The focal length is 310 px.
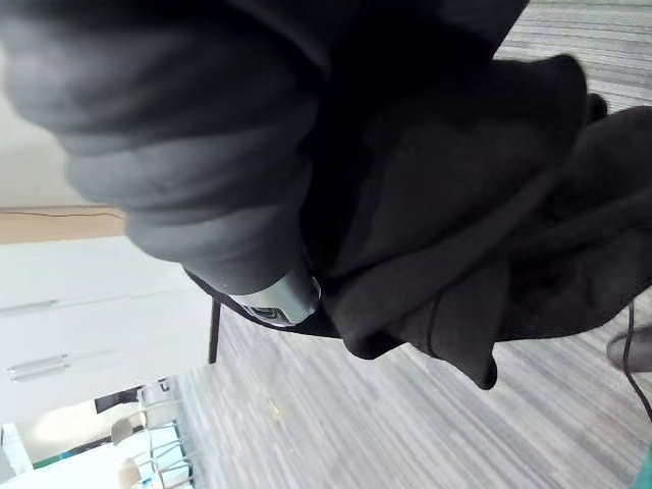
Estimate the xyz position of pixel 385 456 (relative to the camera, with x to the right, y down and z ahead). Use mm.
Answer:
(220, 632, 969)

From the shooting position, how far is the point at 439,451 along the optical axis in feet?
2.665

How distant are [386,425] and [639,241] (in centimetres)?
94.6

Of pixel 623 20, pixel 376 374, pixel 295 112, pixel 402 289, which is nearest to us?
pixel 295 112

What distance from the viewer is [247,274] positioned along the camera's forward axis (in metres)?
0.078

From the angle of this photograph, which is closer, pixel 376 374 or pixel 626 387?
pixel 626 387

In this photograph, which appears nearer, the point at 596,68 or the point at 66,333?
the point at 596,68

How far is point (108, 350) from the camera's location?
1.946 meters

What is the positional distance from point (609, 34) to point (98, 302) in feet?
7.341

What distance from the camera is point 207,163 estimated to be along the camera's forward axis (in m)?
0.054

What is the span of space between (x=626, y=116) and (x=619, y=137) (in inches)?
1.01

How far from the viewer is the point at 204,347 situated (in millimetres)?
2309

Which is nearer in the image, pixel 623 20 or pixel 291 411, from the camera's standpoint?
pixel 623 20

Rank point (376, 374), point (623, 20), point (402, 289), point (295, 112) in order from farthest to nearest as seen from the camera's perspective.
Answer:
point (376, 374)
point (623, 20)
point (402, 289)
point (295, 112)

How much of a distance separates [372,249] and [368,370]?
1.002 metres

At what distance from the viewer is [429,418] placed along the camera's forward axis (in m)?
0.829

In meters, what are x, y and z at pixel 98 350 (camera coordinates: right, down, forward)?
(-1.352, 0.587, 1.914)

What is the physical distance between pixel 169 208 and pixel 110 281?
6.661 feet

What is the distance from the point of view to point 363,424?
3.425 ft

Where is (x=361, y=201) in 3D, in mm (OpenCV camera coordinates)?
(13, -15, 85)

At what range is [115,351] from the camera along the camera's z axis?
1975mm

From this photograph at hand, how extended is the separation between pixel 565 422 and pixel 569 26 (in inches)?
28.04

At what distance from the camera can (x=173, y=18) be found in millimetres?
41
